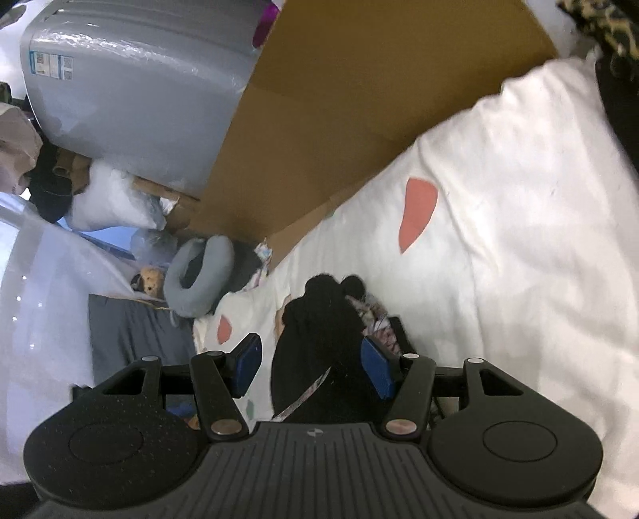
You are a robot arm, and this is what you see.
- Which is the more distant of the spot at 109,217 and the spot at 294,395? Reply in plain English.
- The spot at 109,217, by depth.
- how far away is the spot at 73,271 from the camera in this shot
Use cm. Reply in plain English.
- Roughly 81.4 centimeters from the viewpoint.
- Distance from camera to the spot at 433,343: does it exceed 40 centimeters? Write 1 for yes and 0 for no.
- 0
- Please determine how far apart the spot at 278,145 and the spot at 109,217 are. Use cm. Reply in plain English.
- About 68.3 centimeters.
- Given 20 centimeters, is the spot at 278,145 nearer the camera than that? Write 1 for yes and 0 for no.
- 0
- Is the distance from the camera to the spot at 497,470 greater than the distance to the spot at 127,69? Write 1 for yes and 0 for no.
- 0
